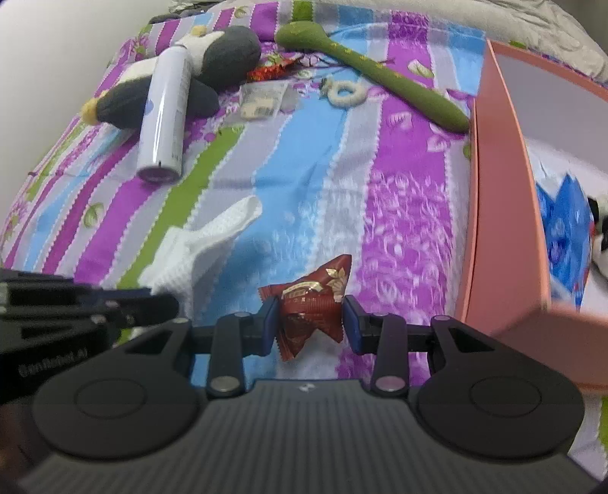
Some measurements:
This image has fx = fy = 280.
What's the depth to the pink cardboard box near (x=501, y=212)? Measured from the camera, the pink cardboard box near (x=501, y=212) is 132 millimeters away.
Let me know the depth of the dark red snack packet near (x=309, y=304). Along the camera's viewing axis, the dark red snack packet near (x=309, y=304) is 140 millimeters out.
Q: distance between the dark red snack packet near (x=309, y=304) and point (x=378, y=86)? The distance separating the dark red snack packet near (x=309, y=304) and point (x=378, y=86) is roughly 344 millimeters.
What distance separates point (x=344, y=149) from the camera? The estimated depth of point (x=344, y=149) from the camera is 290 millimeters.
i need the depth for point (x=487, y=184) Point (x=487, y=184) lies at roughly 177 millimeters from the camera.
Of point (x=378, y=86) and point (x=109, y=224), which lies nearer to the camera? Of point (x=378, y=86) and point (x=109, y=224), the camera is closer to point (x=109, y=224).
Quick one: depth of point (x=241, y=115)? From the lens, point (x=241, y=115) is about 357 millimeters away.
